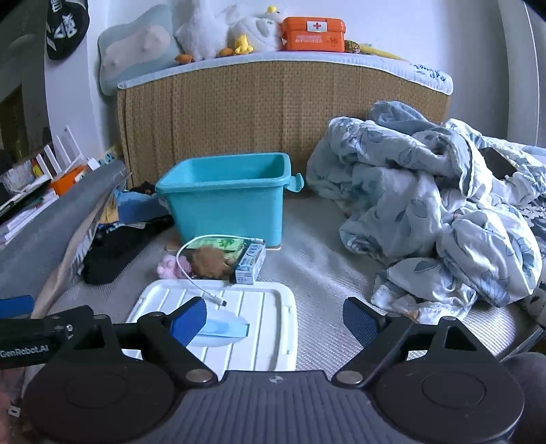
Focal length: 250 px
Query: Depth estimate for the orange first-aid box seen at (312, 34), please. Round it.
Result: 58 centimeters
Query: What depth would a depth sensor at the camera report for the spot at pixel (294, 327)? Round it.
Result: 33 centimeters
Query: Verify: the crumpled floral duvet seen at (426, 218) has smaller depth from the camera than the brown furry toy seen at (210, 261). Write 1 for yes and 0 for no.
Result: 1
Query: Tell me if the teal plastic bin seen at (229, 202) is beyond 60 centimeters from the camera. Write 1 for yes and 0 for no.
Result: 0
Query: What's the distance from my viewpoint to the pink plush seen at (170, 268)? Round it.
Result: 41 centimeters
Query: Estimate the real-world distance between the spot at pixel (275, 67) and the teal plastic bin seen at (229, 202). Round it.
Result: 46 centimeters
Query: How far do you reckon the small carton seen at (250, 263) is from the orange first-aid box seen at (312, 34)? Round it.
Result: 70 centimeters
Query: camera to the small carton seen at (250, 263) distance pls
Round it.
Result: 41 centimeters
